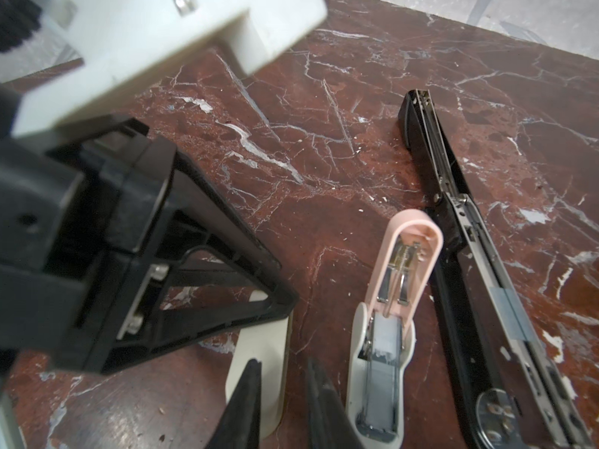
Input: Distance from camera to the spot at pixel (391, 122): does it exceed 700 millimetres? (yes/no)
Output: no
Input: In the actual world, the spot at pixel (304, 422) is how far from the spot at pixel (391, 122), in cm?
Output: 27.6 centimetres
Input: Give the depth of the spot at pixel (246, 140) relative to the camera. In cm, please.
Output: 25.9 centimetres
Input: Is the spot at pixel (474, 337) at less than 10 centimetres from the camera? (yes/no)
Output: no
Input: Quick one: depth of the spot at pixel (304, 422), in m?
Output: 0.132 metres
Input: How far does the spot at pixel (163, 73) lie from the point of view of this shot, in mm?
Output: 75 millimetres
